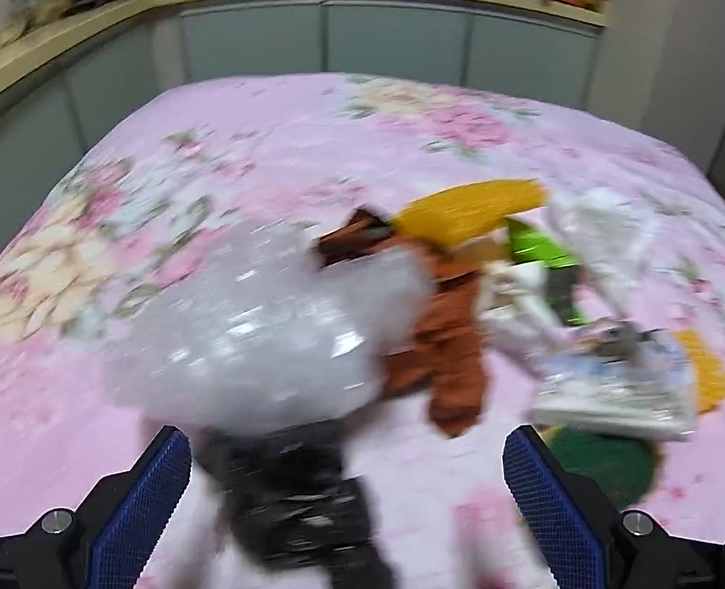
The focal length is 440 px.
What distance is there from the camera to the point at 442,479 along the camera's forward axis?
0.525 feet

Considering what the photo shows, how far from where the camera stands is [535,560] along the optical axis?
0.136 metres

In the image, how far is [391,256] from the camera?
13.6 centimetres

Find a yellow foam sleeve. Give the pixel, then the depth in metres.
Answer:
(477, 211), 0.187 metres

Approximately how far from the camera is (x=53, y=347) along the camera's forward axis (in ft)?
0.633

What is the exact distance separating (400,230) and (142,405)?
12.3 cm

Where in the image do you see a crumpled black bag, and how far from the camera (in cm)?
(306,515), 11.7 cm

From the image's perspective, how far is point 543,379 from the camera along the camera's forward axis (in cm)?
18.6

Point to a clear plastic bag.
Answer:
(267, 336)

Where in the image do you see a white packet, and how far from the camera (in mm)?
(613,389), 150 mm

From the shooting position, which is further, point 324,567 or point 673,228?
point 673,228

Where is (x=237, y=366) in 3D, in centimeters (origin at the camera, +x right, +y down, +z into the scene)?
(-3.8, 2.2, 12.9)

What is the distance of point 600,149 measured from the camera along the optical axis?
0.383 m

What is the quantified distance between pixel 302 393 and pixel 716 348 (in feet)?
0.838

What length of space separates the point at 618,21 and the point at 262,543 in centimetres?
127.4

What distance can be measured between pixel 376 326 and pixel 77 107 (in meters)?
0.773

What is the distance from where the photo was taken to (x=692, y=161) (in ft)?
2.981

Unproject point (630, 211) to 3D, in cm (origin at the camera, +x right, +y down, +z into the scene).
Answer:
(16.8, -5.4, 23.6)

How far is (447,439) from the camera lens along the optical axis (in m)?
0.173

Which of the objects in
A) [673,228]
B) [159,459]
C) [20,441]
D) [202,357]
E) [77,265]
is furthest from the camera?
[673,228]

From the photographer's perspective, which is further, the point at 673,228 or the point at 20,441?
the point at 673,228

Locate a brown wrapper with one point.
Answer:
[449,343]
